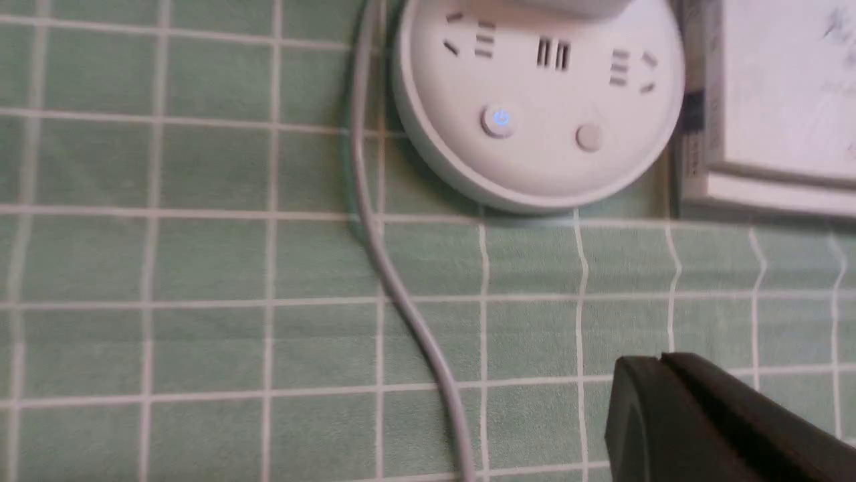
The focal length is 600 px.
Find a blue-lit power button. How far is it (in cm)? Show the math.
Pixel: (500, 119)
Edges: (500, 105), (500, 138)
Size in pixels = 138 - 105 = 33 px
True size ~ 1.4 cm
Depth = focal length * true size / size in pixels = 600 * 1.4 / 33 = 25.5 cm
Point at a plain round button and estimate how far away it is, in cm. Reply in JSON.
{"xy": [590, 132], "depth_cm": 27.1}
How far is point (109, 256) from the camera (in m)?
0.254
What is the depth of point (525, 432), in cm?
28.7
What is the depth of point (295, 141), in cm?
27.4
